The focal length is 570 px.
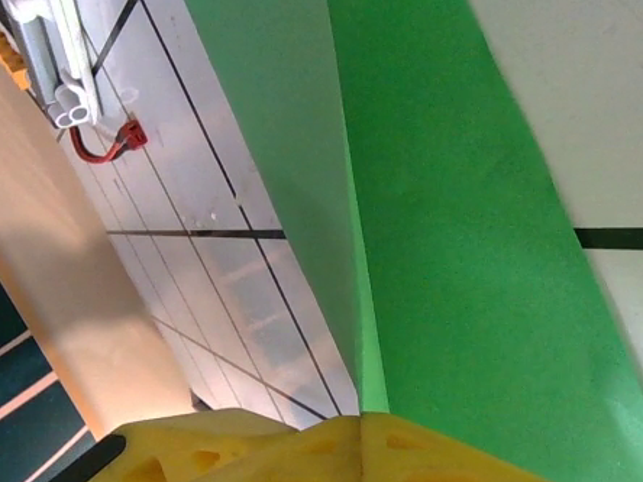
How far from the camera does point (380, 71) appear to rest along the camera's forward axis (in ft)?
0.383

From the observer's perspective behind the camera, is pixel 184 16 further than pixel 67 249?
No

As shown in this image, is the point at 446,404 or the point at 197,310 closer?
the point at 446,404

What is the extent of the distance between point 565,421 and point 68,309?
2.021 feet

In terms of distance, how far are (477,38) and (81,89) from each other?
28.2 centimetres

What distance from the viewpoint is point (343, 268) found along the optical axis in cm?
18.4

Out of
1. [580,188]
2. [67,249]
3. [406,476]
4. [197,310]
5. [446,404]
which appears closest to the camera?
[406,476]

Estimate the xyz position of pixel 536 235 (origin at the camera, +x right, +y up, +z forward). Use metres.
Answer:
(0.040, 0.001, 0.103)

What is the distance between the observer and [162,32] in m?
0.211

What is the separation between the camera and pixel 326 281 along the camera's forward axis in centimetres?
19.8

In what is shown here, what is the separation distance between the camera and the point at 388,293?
0.149 meters

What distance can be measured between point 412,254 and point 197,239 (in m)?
0.198

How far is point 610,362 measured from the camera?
0.339 feet

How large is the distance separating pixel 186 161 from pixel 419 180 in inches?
6.48

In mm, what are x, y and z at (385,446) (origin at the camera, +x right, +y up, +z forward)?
(9, -28, 79)

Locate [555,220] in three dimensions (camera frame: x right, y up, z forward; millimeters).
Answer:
(41, 4, 99)

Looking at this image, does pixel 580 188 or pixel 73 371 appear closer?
pixel 580 188

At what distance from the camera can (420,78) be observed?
0.109m

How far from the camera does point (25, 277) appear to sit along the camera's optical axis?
2.036 feet

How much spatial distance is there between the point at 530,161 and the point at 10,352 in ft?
2.122

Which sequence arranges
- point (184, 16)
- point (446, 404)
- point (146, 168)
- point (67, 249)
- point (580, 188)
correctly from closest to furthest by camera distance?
point (580, 188), point (446, 404), point (184, 16), point (146, 168), point (67, 249)

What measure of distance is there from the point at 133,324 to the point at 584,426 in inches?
24.30

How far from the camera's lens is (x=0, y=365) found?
611mm
